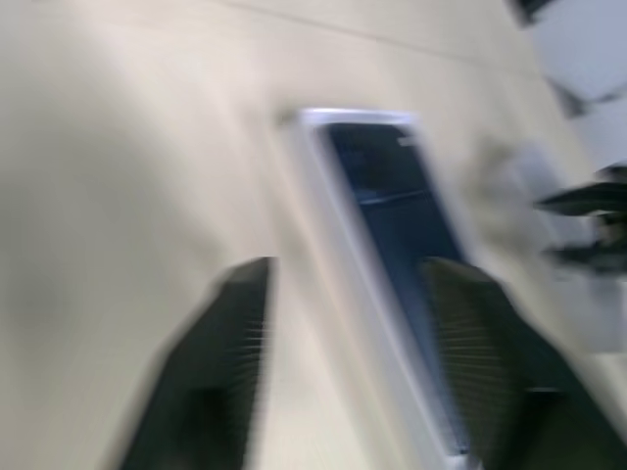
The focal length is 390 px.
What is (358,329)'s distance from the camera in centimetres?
17.4

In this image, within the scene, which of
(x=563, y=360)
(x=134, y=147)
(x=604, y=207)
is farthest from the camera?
(x=604, y=207)

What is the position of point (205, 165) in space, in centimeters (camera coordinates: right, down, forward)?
(-4.4, -2.9, 15.7)

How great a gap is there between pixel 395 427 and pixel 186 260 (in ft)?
0.37

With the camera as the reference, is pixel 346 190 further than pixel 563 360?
Yes

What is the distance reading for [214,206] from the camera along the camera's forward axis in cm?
15.2

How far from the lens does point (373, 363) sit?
17.2 centimetres

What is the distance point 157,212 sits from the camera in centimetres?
13.6

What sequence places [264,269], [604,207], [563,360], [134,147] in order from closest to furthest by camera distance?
1. [563,360]
2. [264,269]
3. [134,147]
4. [604,207]

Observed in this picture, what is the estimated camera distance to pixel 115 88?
0.474 ft

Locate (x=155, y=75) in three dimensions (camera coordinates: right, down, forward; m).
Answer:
(-0.065, -0.067, 0.158)

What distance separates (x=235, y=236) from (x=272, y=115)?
0.07 metres

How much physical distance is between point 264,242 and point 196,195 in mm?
33

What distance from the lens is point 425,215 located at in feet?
0.71

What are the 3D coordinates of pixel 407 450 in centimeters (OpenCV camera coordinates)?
(4.1, 9.4, 16.7)

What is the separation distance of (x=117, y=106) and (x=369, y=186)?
0.384 feet

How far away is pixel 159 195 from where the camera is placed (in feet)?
0.46

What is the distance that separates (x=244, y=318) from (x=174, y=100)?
0.12m

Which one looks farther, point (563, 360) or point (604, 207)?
point (604, 207)

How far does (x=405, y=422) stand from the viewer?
170 millimetres

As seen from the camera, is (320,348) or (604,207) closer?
(320,348)

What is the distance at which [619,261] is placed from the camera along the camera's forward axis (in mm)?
234

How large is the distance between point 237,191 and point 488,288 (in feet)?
0.37
